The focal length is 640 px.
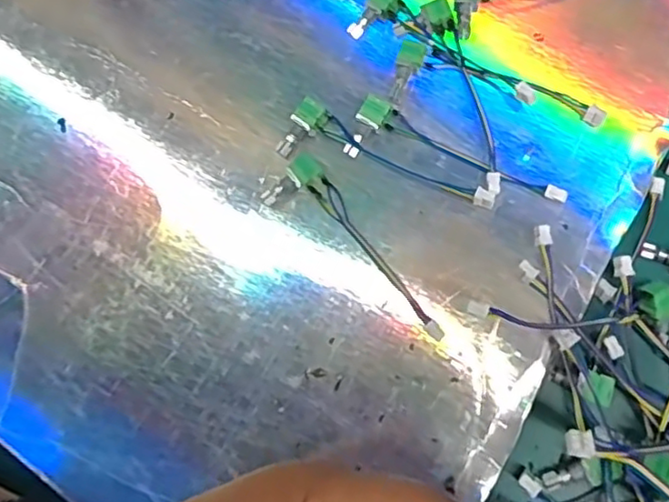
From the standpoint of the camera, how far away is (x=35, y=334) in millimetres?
288

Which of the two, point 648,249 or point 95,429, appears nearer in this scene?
point 648,249

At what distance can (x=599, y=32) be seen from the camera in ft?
0.853

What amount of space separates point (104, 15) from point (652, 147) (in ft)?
0.846

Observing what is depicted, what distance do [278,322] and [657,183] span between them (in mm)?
166

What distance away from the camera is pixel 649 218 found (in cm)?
25.0

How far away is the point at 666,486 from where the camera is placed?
222mm

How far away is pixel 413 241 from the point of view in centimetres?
26.2

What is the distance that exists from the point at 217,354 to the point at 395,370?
7.2 cm

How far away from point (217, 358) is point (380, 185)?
95 millimetres

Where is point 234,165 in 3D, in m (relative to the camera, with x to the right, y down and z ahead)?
(-0.042, -0.039, 0.287)

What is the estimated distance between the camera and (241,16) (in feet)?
0.969

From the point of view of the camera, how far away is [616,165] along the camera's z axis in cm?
24.7

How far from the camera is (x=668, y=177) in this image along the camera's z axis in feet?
0.824

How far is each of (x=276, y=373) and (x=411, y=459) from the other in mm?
61

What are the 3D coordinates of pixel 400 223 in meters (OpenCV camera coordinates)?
(0.028, -0.013, 0.265)

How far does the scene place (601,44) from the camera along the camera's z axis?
259mm

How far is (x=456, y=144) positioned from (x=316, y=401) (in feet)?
0.383

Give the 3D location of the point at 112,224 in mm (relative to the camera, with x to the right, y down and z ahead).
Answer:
(-94, -14, 291)
